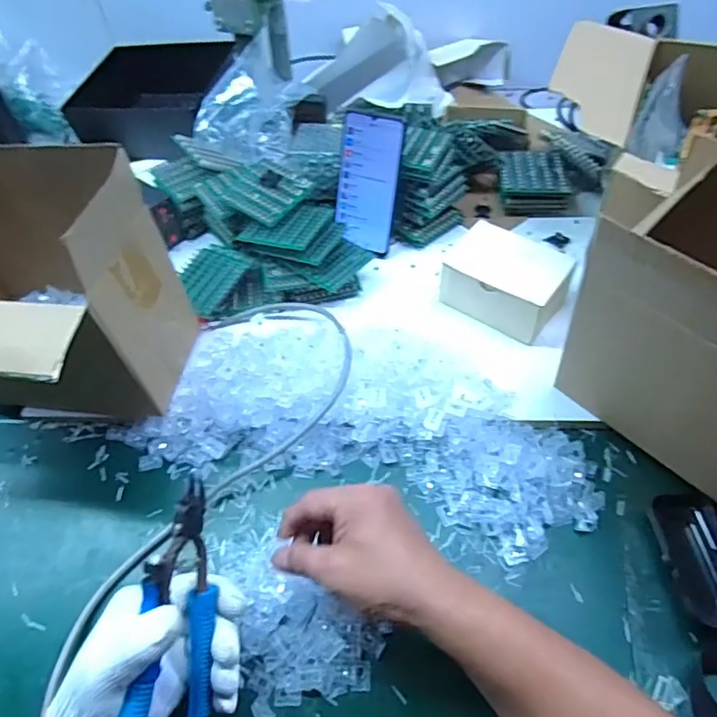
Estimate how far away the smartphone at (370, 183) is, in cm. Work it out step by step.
Edge pixels: (376, 114), (357, 246)
True span across the view ≈ 15.9 cm
Span in pixels = √((376 - 357)² + (246 - 114)²) = 133 px
Focal length ≈ 560 px
Depth = focal length × true span / span in pixels = 560 × 15.9 / 133 = 66.9 cm
